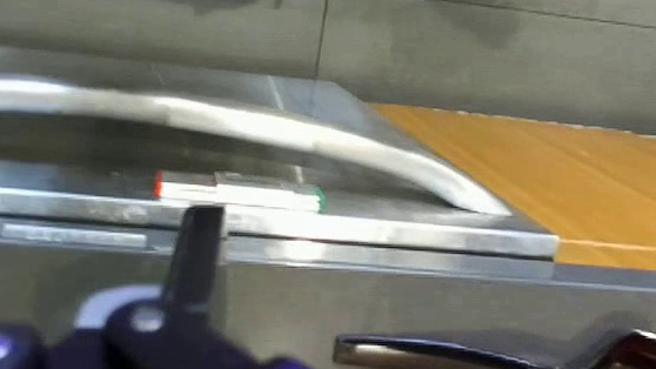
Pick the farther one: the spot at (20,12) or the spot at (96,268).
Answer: the spot at (20,12)
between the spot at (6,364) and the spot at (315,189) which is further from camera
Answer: the spot at (315,189)
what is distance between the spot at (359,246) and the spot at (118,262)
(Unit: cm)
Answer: 14.0 centimeters
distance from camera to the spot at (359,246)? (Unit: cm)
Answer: 51.0 centimeters
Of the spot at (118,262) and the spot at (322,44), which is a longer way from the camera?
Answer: the spot at (322,44)
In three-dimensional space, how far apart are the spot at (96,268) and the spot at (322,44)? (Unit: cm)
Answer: 94.9 centimeters
